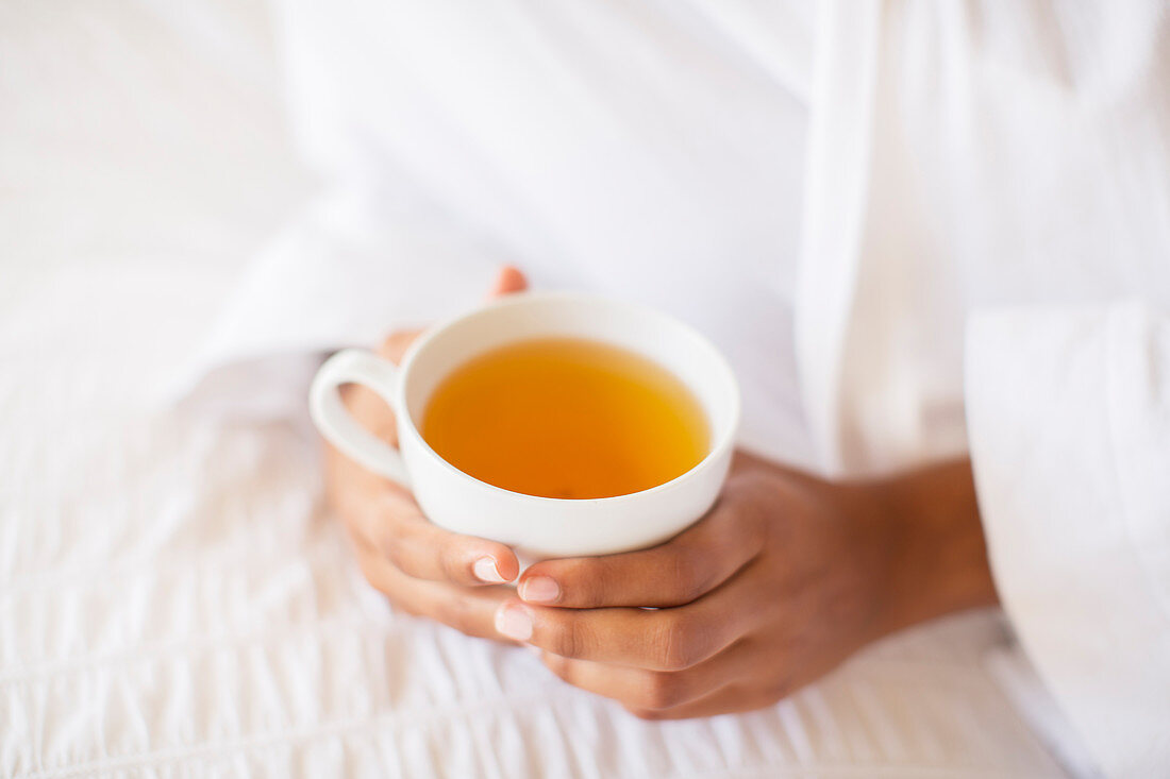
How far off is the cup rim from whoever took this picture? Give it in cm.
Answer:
32.3
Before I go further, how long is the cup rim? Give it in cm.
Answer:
10.0
